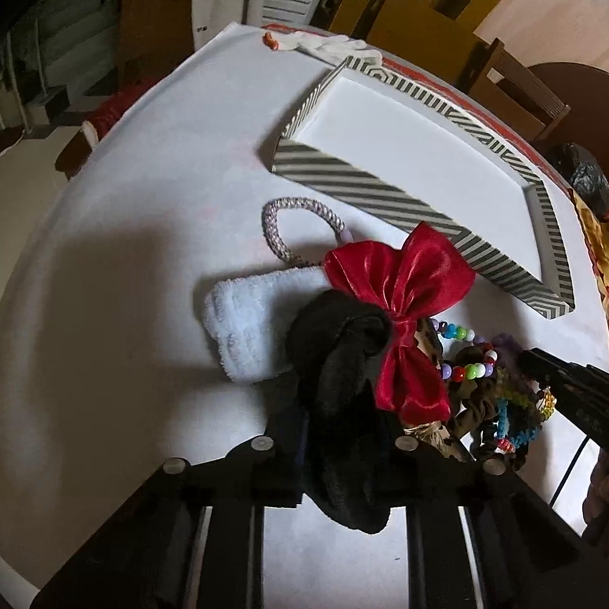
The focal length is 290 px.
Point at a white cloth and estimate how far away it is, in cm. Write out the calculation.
Location: (250, 314)
Edges: (261, 275), (280, 374)
Size in the image = sqrt((280 - 261)^2 + (374 - 275)^2) = 101 px
Real size: about 4.7 cm
Depth = focal length * real size / size in the image = 290 * 4.7 / 101 = 13.5 cm
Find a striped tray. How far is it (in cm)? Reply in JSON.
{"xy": [297, 161], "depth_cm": 17.6}
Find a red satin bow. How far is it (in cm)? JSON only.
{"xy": [414, 282], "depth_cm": 14.8}
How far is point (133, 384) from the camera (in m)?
0.123
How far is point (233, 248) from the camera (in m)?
0.165
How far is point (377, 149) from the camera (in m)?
0.240
